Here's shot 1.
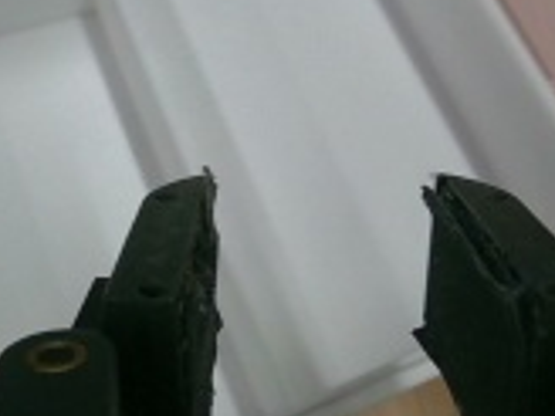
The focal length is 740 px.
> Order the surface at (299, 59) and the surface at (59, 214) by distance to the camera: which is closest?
surface at (59, 214)
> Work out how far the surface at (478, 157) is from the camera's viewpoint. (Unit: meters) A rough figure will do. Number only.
0.18
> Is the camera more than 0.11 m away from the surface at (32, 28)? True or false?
True
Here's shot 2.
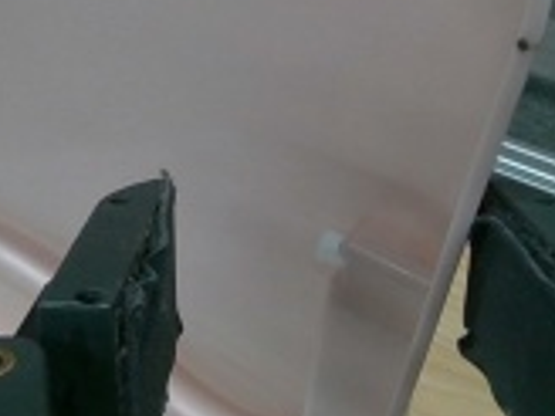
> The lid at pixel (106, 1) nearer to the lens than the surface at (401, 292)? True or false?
False
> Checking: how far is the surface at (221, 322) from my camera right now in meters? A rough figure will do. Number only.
0.17
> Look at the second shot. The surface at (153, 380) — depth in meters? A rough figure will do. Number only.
0.09
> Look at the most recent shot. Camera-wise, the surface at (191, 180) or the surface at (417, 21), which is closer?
surface at (417, 21)
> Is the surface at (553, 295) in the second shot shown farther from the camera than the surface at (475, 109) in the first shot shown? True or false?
False
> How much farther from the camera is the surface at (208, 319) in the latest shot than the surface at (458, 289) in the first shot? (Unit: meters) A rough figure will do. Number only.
0.08
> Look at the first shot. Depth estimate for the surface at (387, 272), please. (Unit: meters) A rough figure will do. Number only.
0.17
